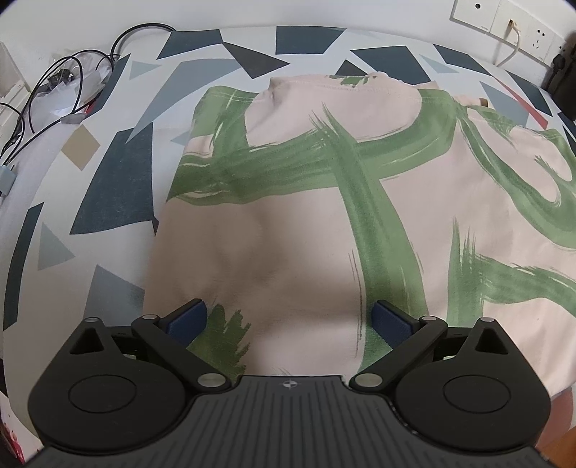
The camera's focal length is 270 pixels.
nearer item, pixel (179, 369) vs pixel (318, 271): pixel (179, 369)
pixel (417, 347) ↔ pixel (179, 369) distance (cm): 7.2
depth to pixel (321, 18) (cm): 31.3
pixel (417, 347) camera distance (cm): 7.3
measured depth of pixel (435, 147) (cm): 18.7
